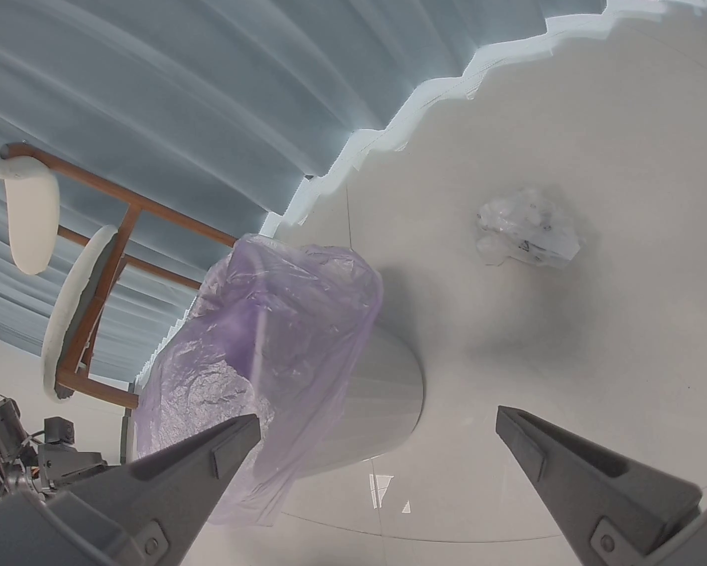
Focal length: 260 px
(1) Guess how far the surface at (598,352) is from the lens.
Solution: Roughly 7.3 in.
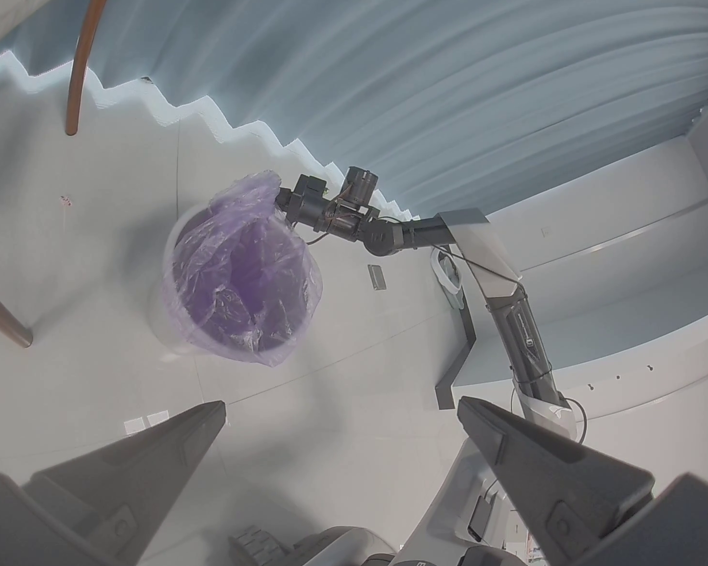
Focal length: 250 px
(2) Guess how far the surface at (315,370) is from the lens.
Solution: Roughly 26.2 in.
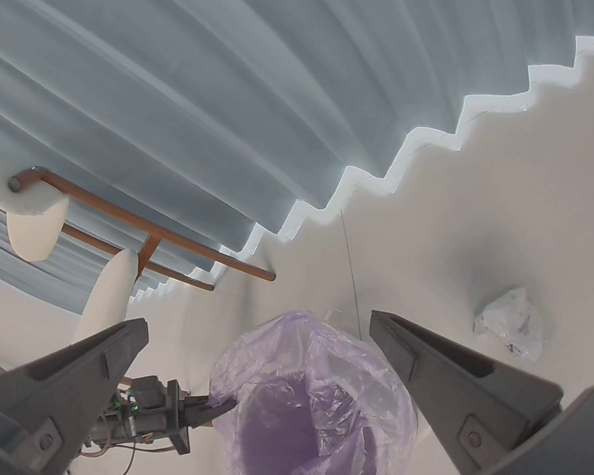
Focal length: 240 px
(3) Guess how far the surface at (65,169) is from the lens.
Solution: Roughly 19.4 in.
